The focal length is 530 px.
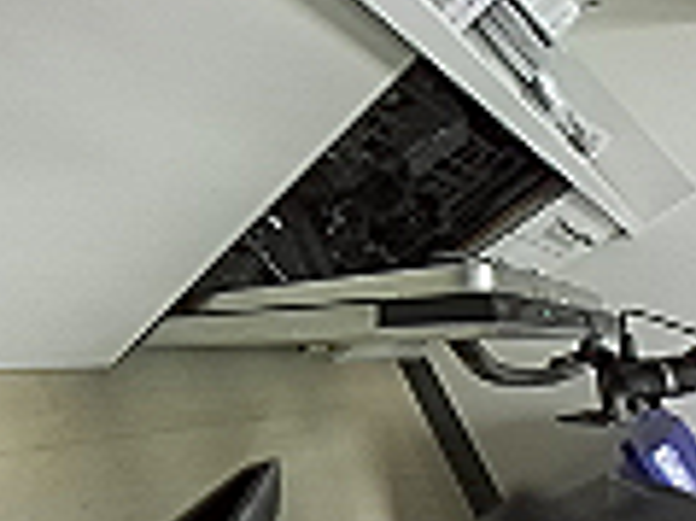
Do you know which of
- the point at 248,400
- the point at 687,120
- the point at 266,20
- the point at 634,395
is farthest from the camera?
the point at 687,120

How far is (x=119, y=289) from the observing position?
0.736 meters

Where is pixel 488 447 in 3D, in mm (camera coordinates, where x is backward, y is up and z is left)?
(-1736, -610, -458)

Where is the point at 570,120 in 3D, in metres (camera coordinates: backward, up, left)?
(-1.429, 0.379, -0.599)

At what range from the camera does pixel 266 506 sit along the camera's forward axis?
0.357 feet

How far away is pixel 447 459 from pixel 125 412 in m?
1.101

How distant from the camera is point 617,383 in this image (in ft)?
2.744

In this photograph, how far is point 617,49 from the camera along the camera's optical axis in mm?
1628

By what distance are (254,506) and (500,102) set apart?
2.117 ft

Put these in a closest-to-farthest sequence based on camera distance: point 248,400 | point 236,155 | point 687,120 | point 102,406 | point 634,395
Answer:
point 236,155 < point 634,395 < point 102,406 < point 248,400 < point 687,120

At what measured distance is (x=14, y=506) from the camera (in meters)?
0.828

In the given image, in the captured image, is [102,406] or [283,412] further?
[283,412]

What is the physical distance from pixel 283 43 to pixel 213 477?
88.9cm

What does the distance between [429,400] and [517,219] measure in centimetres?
97.4

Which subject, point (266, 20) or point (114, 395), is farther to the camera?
point (114, 395)

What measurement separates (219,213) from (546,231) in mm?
861

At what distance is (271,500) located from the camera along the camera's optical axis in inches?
4.56

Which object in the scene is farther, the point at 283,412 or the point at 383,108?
the point at 283,412

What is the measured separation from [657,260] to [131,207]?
1467 millimetres

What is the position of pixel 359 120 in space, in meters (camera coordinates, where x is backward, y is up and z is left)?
(-0.641, 0.170, -0.014)

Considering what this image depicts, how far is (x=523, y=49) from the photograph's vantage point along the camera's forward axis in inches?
51.55

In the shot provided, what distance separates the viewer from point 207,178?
2.021ft

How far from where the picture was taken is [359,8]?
499 millimetres
